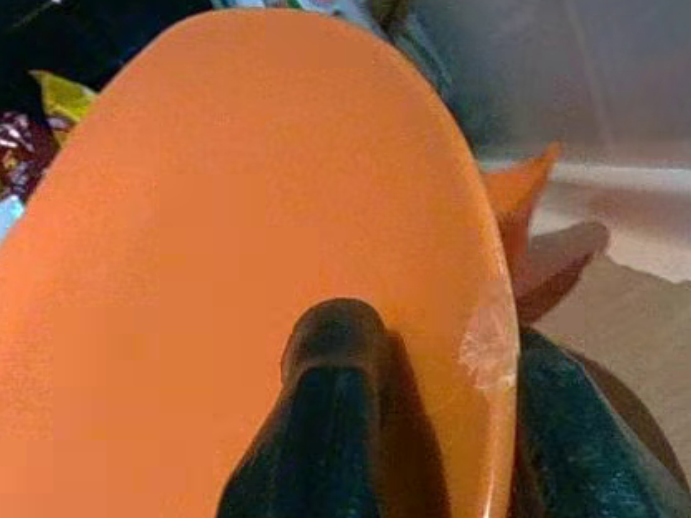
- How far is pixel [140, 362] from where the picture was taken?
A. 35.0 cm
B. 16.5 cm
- B
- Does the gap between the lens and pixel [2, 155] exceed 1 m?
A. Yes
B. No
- B
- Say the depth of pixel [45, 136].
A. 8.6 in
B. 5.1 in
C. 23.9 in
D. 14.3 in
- C
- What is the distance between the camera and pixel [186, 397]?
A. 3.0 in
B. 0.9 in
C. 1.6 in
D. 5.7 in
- D
